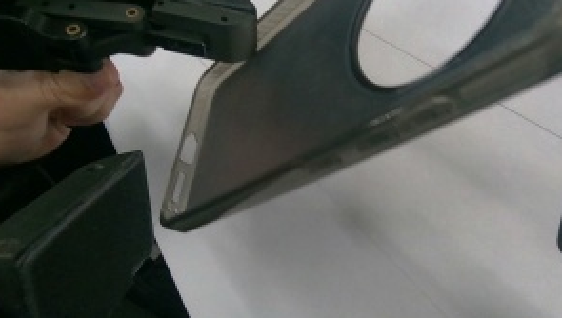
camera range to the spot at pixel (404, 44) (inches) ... 9.7
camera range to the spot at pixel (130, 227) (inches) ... 3.3
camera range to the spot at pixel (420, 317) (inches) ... 7.0
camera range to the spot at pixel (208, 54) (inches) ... 6.9
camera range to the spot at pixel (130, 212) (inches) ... 3.3
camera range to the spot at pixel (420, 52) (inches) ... 9.3
